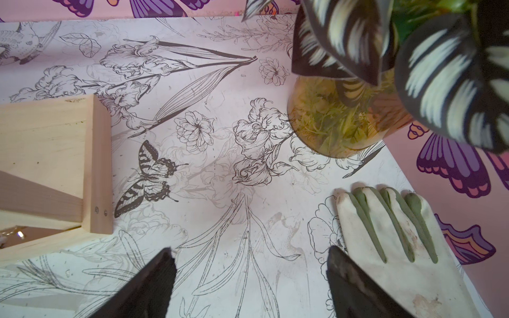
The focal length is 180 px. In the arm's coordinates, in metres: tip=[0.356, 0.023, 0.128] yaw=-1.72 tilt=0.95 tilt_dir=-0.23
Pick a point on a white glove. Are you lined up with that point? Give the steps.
White glove: pixel (399, 247)
Going straight down, the gripper lands at: (237, 257)
Error right in the image ~ 0.199 m
Error up in the image ~ 0.012 m
Image right, in the arm's axes = (cos(yaw), sin(yaw)) = (cos(-1.72), sin(-1.72)) = (-0.149, -0.989)
Image up, in the arm's axes = (-sin(yaw), cos(yaw)) = (0.989, -0.149)
Move = error right * image right + error up * image up = 0.199 * (-0.149, -0.989) + 0.012 * (0.989, -0.149) = (-0.018, -0.199) m
Target = tip + move = (0.356, 0.023) + (-0.018, -0.199) = (0.338, -0.176) m
Distance to move = sqrt((-0.018)**2 + (-0.199)**2) = 0.200 m
Lined up (within 0.02 m)? 0.200 >= 0.02, so no
